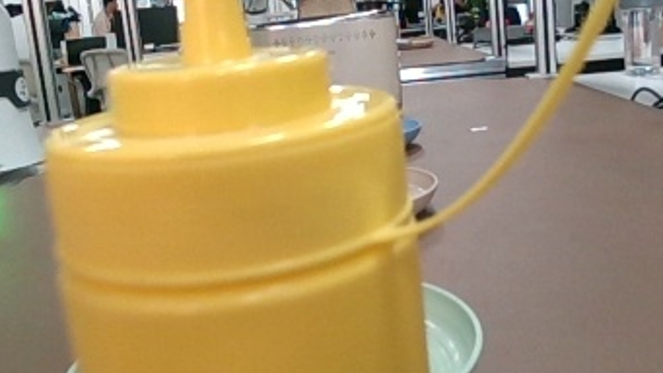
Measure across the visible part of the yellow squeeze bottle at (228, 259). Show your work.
Real span ≈ 5.5 cm
Edges: (60, 282), (413, 235)
Apparent span = √((413 - 60)² + (282 - 235)²) = 356 px
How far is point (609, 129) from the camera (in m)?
1.00
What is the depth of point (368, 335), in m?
0.12
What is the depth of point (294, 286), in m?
0.11
